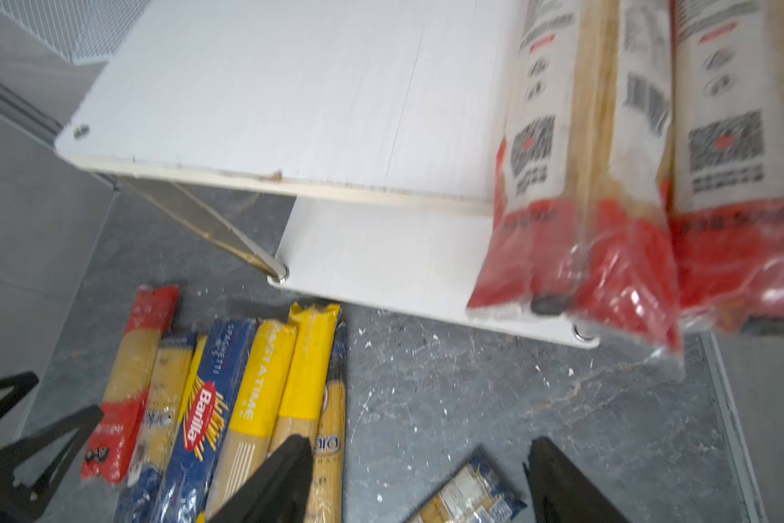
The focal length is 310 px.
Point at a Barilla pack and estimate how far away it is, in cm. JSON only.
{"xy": [180, 503], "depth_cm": 40.1}
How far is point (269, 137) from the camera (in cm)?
20.6
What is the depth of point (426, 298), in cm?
45.4
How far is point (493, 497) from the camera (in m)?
0.40
